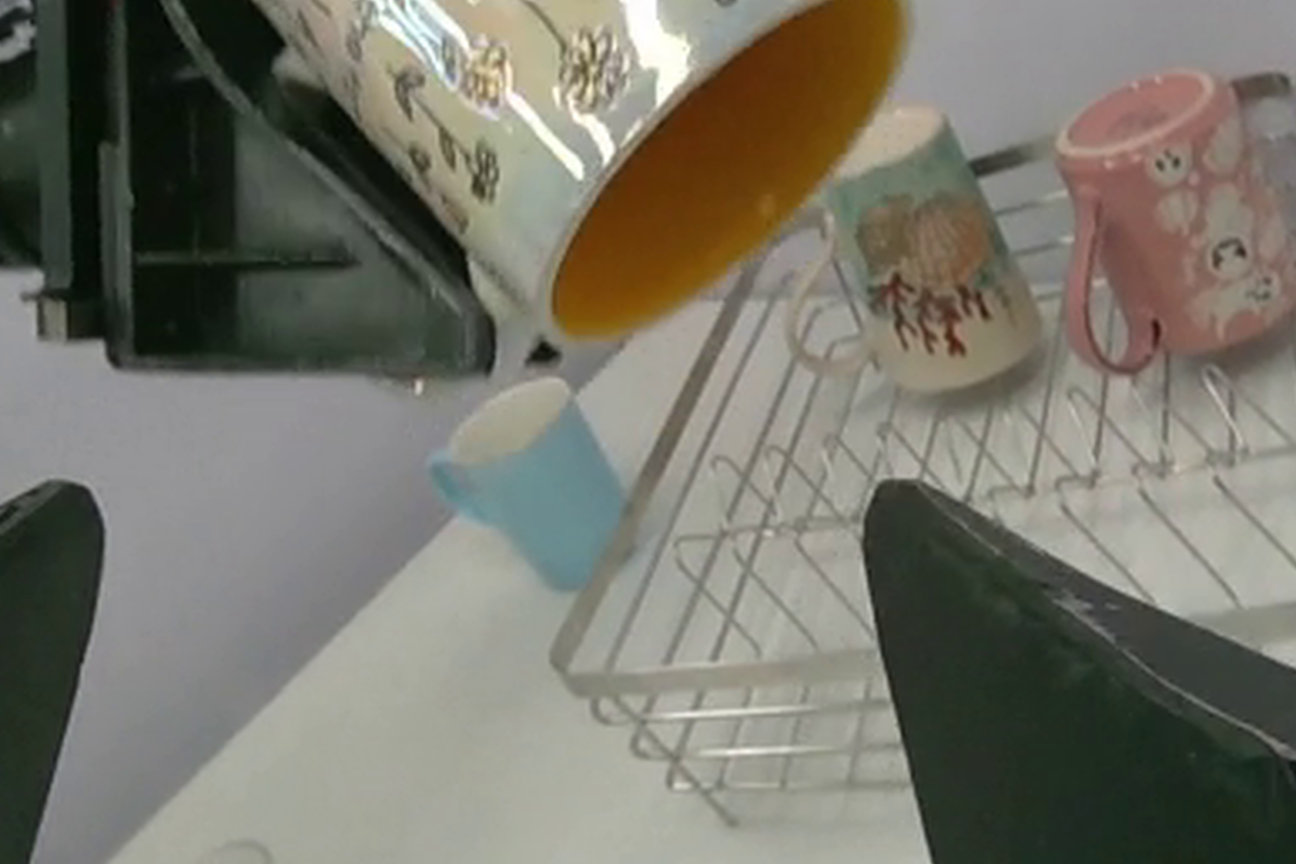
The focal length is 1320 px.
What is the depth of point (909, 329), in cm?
73.1
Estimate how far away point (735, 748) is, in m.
0.600
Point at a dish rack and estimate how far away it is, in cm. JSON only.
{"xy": [1193, 483], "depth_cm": 60.3}
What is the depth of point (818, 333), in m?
0.928
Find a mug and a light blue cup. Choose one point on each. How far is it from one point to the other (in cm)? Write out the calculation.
Mug: pixel (604, 38), depth ≈ 20.5 cm
Light blue cup: pixel (524, 467), depth ≈ 76.2 cm
Difference in the image plane ≈ 12.7 cm
Depth difference = 76.2 − 20.5 = 55.7 cm
Total distance = √(difference in the image plane² + depth difference²) = √(12.7² + 55.7²) = 57.1 cm
